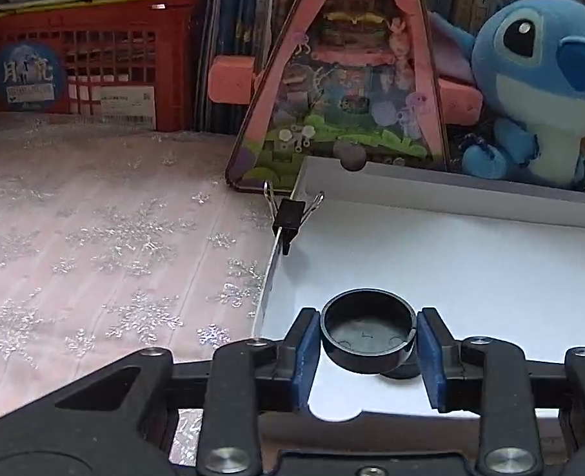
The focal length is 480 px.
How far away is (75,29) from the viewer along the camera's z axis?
41.3 cm

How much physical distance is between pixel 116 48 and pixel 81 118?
8.1 centimetres

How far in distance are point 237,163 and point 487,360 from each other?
1.029 ft

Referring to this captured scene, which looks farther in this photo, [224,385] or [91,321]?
[91,321]

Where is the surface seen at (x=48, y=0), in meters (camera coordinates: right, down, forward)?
(-0.243, -0.215, 0.376)

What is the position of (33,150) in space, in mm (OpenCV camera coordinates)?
(-256, -79, 415)

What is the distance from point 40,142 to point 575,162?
50.4cm

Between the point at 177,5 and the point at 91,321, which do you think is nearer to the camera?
the point at 91,321

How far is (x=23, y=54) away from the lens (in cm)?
43.2

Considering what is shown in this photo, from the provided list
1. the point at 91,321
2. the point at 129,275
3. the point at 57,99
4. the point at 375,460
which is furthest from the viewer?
the point at 57,99

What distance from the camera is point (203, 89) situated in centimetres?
45.2

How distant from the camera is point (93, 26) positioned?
1.347 ft

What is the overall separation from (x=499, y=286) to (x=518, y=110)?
0.16 m

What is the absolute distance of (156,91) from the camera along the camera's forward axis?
0.45 metres

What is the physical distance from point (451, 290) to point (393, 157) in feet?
0.44

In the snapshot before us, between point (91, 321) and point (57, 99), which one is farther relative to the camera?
point (57, 99)

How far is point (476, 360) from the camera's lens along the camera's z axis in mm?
100

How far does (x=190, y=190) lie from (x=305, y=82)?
124 mm

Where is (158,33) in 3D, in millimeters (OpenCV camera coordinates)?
(-131, -186, 412)

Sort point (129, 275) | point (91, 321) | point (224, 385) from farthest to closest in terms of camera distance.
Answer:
point (129, 275) → point (91, 321) → point (224, 385)

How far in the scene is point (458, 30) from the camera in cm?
38.4

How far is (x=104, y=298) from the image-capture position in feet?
0.89

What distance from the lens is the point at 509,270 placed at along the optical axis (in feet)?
1.04
